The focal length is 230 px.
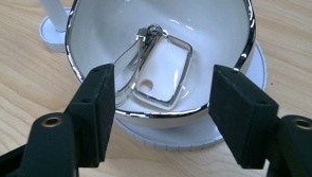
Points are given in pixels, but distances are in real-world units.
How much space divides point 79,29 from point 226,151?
16.0cm

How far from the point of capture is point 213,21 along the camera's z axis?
19.5 centimetres

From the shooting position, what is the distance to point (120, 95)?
0.201 metres

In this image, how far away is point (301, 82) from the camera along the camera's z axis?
0.230 m

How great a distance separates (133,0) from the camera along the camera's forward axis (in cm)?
20.6

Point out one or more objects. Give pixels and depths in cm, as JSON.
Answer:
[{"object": "metal clasp", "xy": [153, 64], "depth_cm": 21.1}, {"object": "bowl", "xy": [238, 6], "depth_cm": 15.8}]

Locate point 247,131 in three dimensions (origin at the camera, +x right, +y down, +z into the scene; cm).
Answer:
(3.0, 1.4, 7.8)

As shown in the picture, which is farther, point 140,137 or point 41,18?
point 41,18

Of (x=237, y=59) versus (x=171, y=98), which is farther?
(x=171, y=98)

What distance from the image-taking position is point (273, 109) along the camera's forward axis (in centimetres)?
7.4

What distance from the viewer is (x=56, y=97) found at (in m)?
0.239

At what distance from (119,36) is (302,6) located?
221 millimetres

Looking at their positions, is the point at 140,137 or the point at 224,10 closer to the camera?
the point at 224,10

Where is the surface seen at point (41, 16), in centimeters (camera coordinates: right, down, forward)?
(-15.4, -9.7, 29.6)

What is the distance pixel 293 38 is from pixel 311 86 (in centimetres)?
5.8

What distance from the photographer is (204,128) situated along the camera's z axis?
20.1 cm

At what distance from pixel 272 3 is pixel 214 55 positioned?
139 mm

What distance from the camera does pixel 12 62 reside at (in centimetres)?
26.4
